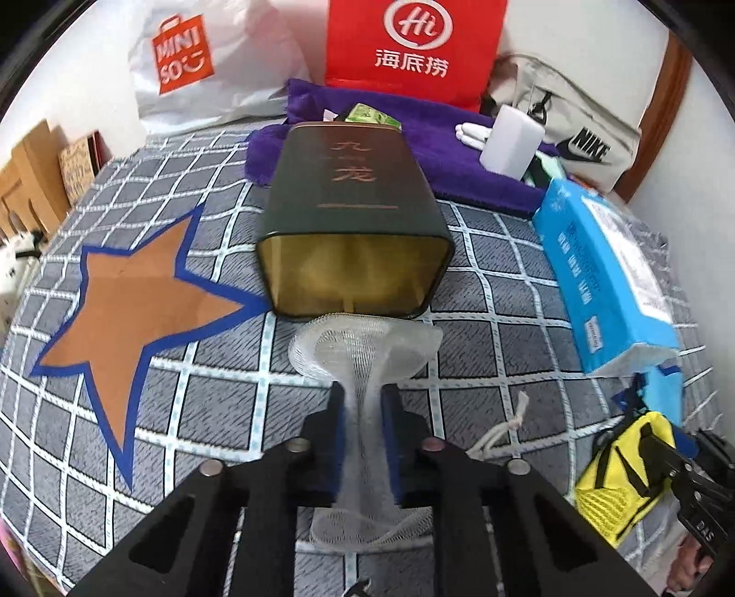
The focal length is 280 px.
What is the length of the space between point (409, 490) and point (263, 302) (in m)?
0.118

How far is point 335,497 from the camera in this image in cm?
6.6

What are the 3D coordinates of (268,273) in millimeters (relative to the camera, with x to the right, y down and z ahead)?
(-40, -19, 113)

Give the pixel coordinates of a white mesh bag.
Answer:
(365,345)

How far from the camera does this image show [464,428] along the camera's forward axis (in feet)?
0.409

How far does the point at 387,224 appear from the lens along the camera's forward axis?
100 millimetres

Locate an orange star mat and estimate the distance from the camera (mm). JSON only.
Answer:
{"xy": [138, 294], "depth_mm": 139}

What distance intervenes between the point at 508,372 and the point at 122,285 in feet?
0.829

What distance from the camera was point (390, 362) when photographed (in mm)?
128

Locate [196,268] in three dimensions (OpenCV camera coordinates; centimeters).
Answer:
(-10.5, -3.2, 15.4)

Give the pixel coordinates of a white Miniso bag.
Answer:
(193,64)

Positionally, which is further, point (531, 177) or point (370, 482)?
point (531, 177)

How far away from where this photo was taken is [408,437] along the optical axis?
0.273 feet

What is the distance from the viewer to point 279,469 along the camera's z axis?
0.067 meters

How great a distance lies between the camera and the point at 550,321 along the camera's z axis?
16.5cm

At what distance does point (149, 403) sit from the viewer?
10.9 cm

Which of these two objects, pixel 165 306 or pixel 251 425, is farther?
pixel 165 306

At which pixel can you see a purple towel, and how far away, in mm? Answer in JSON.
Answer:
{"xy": [441, 138], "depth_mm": 286}

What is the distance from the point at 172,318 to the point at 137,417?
6.0 centimetres

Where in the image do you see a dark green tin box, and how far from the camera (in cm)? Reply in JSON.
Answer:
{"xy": [354, 221], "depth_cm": 9.9}

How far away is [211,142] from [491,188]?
0.978 ft

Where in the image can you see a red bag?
(414,46)

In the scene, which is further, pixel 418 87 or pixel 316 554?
pixel 418 87
